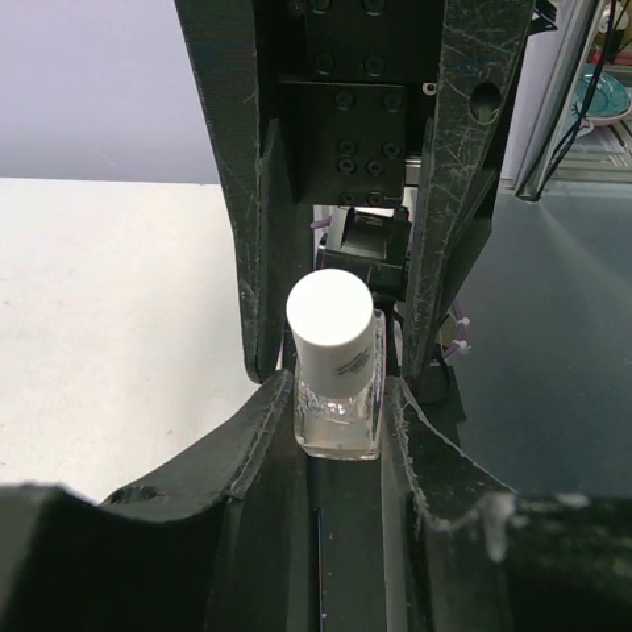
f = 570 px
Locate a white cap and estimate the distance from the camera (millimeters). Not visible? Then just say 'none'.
x=329, y=323, 99 millimetres
